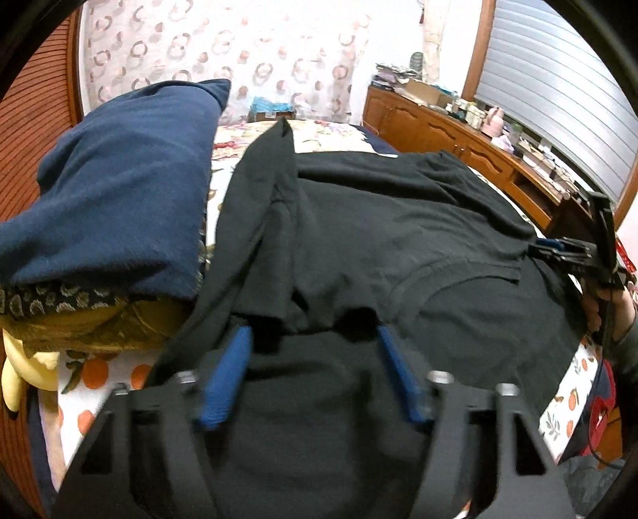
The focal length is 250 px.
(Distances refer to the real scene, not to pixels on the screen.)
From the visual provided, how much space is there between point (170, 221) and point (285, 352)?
0.286ft

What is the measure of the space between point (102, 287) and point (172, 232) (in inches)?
1.63

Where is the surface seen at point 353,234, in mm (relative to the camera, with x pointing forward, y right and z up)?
(191, 31, 28)

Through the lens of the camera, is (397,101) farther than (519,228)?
Yes

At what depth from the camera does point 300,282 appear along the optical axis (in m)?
0.156

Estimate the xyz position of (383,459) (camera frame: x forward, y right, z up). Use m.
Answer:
(0.093, 0.035, -0.094)

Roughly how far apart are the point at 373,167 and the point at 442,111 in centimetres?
162.9

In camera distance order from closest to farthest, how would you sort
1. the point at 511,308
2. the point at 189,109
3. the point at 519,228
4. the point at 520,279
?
1. the point at 189,109
2. the point at 511,308
3. the point at 520,279
4. the point at 519,228

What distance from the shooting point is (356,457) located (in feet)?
0.306

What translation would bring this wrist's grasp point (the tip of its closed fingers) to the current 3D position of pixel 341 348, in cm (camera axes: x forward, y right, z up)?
(0.2, 1.6, -0.9)

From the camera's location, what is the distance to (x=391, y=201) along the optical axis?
24.0 centimetres

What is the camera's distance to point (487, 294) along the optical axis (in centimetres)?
18.0

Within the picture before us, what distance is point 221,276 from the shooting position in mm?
137

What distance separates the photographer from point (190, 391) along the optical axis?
0.067 m

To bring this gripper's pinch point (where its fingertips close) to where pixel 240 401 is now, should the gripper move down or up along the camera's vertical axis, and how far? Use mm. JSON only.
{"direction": "down", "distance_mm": 30}

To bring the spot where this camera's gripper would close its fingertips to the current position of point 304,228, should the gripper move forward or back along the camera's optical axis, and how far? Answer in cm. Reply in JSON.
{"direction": "forward", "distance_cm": 5.5}

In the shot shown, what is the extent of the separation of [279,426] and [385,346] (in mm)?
63

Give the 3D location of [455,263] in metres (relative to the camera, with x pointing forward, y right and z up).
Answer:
(0.196, 0.128, 0.006)

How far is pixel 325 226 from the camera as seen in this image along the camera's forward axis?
0.190 metres

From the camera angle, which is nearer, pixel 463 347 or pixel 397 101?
pixel 463 347

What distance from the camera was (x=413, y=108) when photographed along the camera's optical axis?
1.375m

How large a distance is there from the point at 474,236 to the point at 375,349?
0.616 feet

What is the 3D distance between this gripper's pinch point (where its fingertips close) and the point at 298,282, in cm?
3.8

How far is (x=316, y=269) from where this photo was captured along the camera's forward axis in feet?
0.537

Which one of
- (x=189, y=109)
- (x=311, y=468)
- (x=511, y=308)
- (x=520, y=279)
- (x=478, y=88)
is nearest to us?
(x=311, y=468)

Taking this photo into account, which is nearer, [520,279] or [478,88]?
[520,279]

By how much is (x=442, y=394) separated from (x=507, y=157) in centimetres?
142.1
